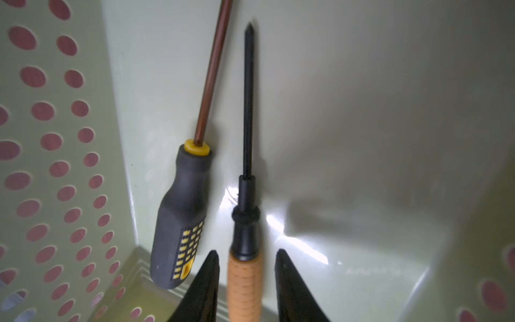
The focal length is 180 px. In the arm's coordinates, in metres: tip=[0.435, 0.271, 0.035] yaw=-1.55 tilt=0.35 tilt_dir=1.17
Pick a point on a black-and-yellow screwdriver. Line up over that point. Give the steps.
Black-and-yellow screwdriver: pixel (181, 223)
Going straight down, the gripper lands at: (256, 251)
Error right in the image ~ -0.043 m
Error up in the image ~ 0.012 m
Image right, in the arm's axes = (cos(yaw), sin(yaw)) = (cos(-1.55), sin(-1.55)) = (0.021, -1.000)
Image up, in the arm's axes = (-sin(yaw), cos(yaw)) = (1.000, 0.021)
Move = error right * image right + error up * image up = -0.043 * (0.021, -1.000) + 0.012 * (1.000, 0.021) = (0.011, 0.043) m
New position = tip + move = (0.435, 0.271) + (0.011, 0.043) = (0.446, 0.314) m
Distance to move = sqrt(0.011**2 + 0.043**2) = 0.044 m
Lined up before moving (within 0.02 m)? 0.044 >= 0.02, so no
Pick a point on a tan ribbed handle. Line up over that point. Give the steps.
Tan ribbed handle: pixel (245, 278)
Going straight down, the gripper lands at: (256, 251)
Error right in the image ~ -0.004 m
Error up in the image ~ -0.015 m
Image right, in the arm's axes = (cos(yaw), sin(yaw)) = (cos(-1.55), sin(-1.55)) = (0.021, -1.000)
Image up, in the arm's axes = (-sin(yaw), cos(yaw)) = (1.000, 0.021)
Move = error right * image right + error up * image up = -0.004 * (0.021, -1.000) + (-0.015) * (1.000, 0.021) = (-0.015, 0.004) m
New position = tip + move = (0.435, 0.271) + (-0.015, 0.004) = (0.420, 0.275) m
Distance to move = sqrt((-0.015)**2 + 0.004**2) = 0.016 m
Lined up before moving (within 0.02 m)? 0.016 < 0.02, so yes
